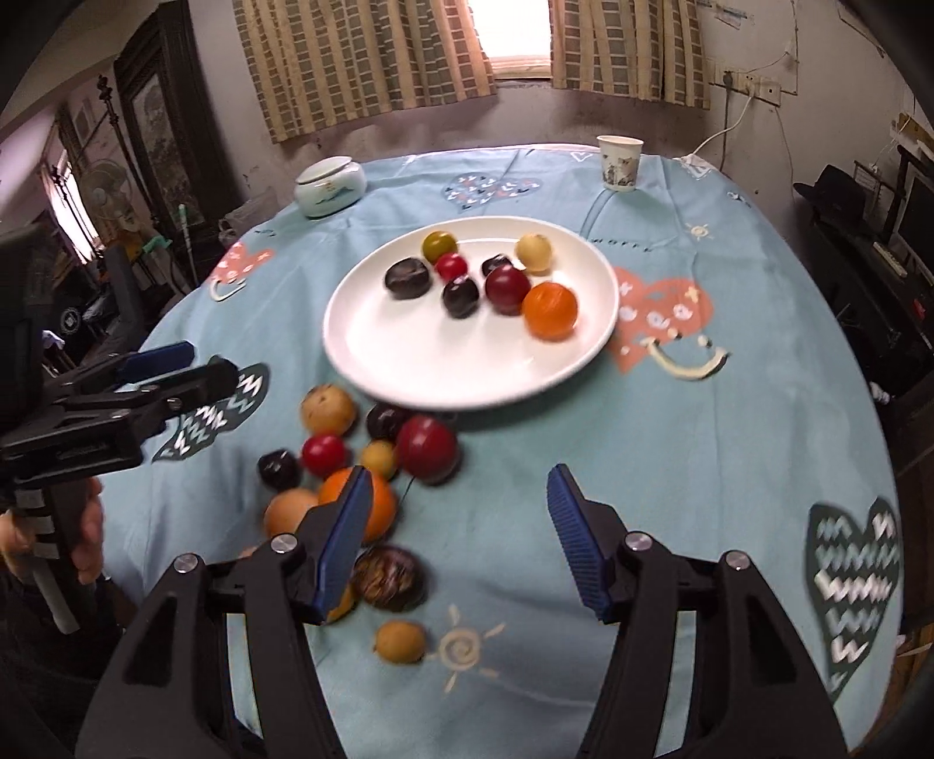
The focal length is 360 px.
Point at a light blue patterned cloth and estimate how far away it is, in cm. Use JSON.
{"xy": [700, 467], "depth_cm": 19.4}
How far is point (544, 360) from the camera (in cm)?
26.8
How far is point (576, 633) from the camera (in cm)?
15.1
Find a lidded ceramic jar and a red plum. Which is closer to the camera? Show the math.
Lidded ceramic jar: at (329, 187), depth ≈ 52.4 cm
Red plum: at (427, 448), depth ≈ 20.9 cm
Compare the depths: 20.9 < 52.4
Answer: red plum
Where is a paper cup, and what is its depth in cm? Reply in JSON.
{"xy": [620, 162], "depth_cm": 42.3}
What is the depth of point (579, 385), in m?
0.26
